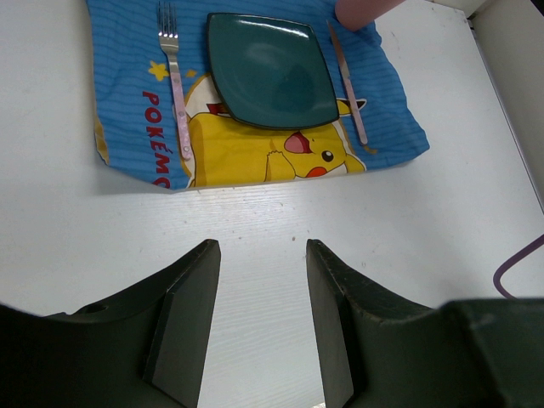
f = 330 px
> How far off is the blue cartoon-printed cloth seen at (x=127, y=50) from the dark green square plate seen at (x=272, y=72)? Round it. Tell me briefly.
18 cm
> How far is the fork seen at (x=176, y=85) from the knife seen at (x=349, y=89)? Round it. Answer in a sentence.
They're about 27 cm apart.
> Need to know if the fork seen at (x=176, y=85) is further from the camera than the knife seen at (x=349, y=89).
No
> For this image, determine the depth of the spot at pixel (x=79, y=281). Round it. Answer in a sentence.
It's roughly 32 cm from the lens.
> I need to know: is the dark green square plate seen at (x=272, y=72) over 74 cm from the camera?
No
> How far is the spot at pixel (x=152, y=286) from the spot at pixel (x=198, y=379)? Round it. Tell me briefly.
Around 4 cm, point to point.
